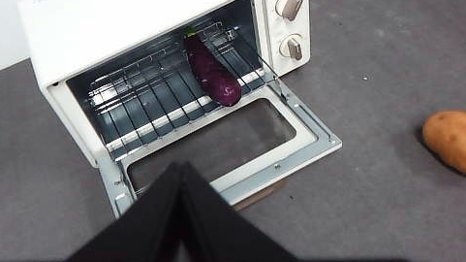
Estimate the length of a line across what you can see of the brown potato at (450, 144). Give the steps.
Actual span ≈ 6.6 cm
Endpoints: (450, 111), (450, 167)
Span in the image = 167 - 111 = 56 px
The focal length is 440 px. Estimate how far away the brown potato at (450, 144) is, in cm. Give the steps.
Depth = focal length · actual span / span in the image = 440 · 6.6 / 56 = 51.9 cm
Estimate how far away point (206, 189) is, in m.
0.109
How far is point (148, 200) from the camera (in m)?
0.103
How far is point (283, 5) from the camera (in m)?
0.576
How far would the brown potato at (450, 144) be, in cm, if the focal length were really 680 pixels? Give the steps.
Depth = focal length · actual span / span in the image = 680 · 6.6 / 56 = 80.1 cm
